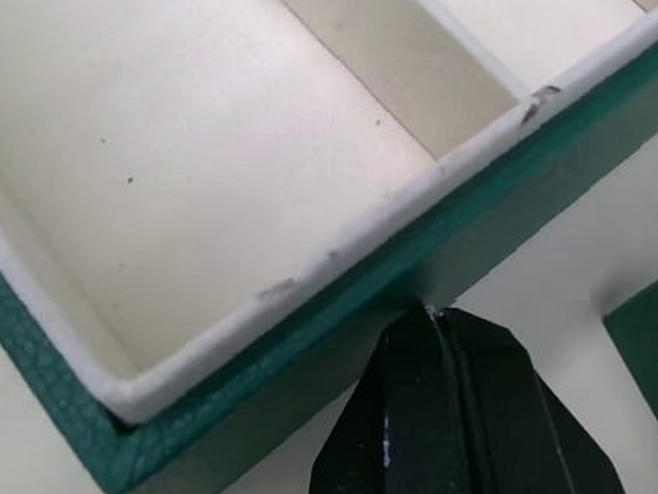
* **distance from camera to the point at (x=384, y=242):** 69 mm
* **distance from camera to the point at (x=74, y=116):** 139 mm
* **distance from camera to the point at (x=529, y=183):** 78 mm
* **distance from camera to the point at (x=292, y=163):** 136 mm
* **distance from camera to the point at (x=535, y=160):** 74 mm
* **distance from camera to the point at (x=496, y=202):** 73 mm
